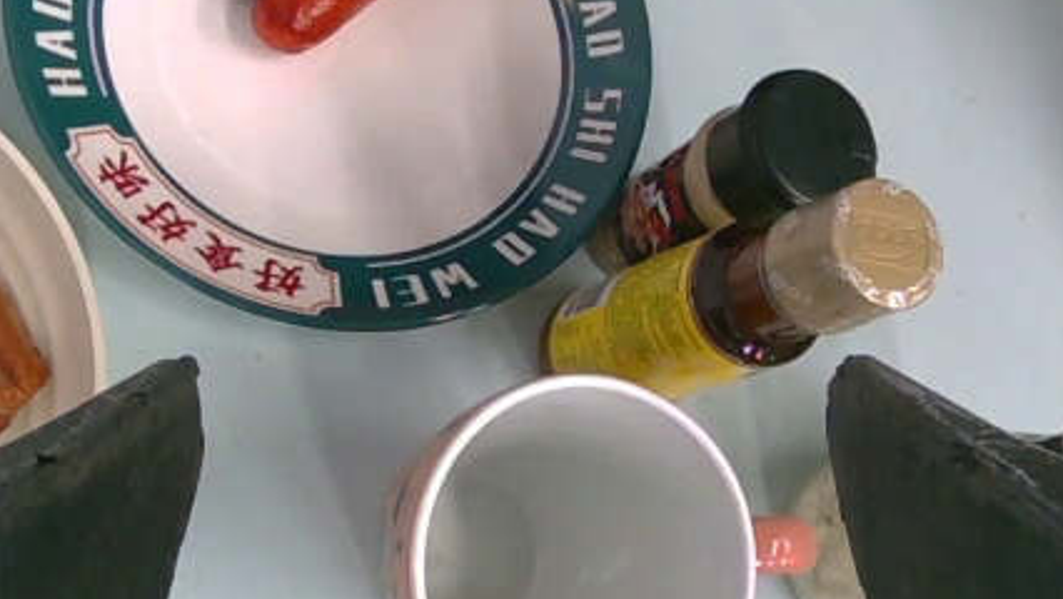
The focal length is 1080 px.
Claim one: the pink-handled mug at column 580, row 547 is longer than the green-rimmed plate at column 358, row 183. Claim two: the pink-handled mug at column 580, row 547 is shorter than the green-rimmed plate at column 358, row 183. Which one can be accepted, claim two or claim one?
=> Claim two.
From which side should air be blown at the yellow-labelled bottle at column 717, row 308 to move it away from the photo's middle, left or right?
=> Left.
